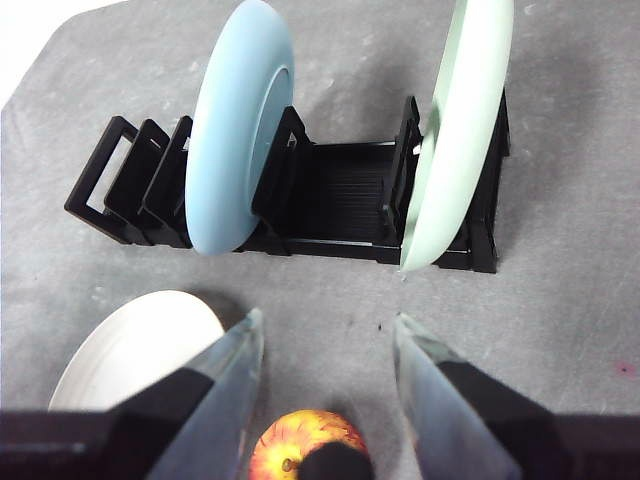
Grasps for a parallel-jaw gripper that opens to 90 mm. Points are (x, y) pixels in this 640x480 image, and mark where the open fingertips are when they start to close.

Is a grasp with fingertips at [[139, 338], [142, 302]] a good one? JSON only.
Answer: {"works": true}

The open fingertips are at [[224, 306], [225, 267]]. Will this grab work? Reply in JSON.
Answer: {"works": false, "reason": "finger_hits_object"}

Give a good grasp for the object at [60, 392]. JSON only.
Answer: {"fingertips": [[159, 283], [160, 352]]}

